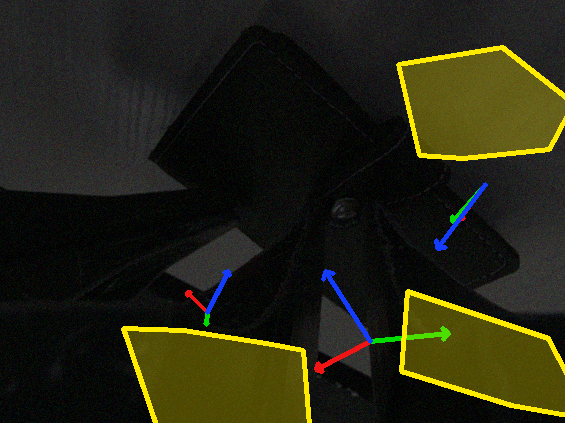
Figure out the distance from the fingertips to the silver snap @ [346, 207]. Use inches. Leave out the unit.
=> 0.1
